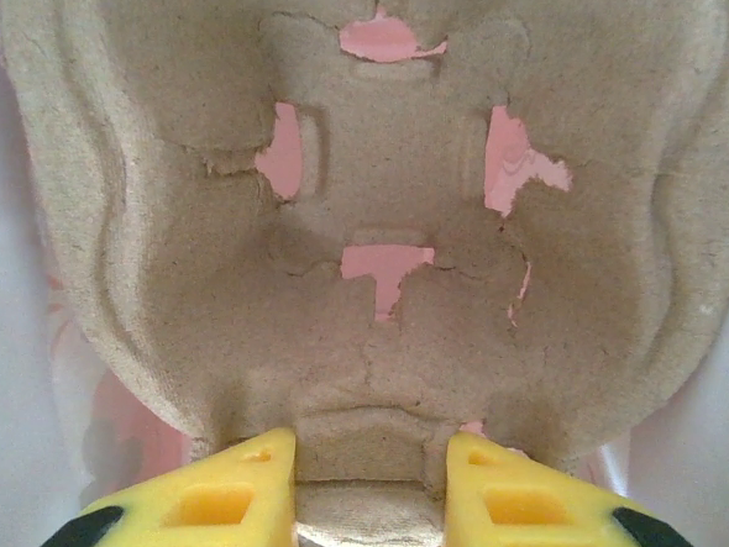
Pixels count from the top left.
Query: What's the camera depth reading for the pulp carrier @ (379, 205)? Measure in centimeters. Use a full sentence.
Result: The range from the camera to the pulp carrier @ (379, 205) is 8.8 cm.
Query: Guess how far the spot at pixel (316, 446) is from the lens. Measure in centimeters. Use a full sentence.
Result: In this image, the depth of the spot at pixel (316, 446) is roughly 8.3 cm.
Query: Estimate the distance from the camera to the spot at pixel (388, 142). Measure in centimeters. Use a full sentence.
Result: In camera coordinates, the spot at pixel (388, 142) has a depth of 8.3 cm.
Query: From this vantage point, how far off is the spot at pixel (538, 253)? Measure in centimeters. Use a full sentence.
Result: From the look of it, the spot at pixel (538, 253) is 8.7 cm from the camera.
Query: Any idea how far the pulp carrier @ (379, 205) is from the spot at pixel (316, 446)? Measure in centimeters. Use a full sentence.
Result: Measured in 3D, the distance from the pulp carrier @ (379, 205) to the spot at pixel (316, 446) is 4.4 cm.
